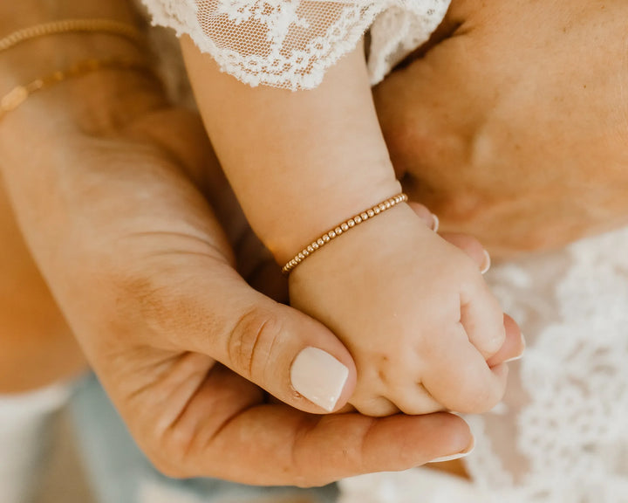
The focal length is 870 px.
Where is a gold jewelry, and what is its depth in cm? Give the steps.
Pixel: (343, 230)
Edges: (282, 267), (405, 194)
Size in the image = sqrt((405 - 282)^2 + (267 - 194)^2) = 143 px
True size ≈ 3.9 cm
Depth = focal length * true size / size in the image = 870 * 3.9 / 143 = 23.7 cm
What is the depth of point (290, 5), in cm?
22.1
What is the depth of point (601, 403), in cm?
31.2
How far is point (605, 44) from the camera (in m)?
0.235
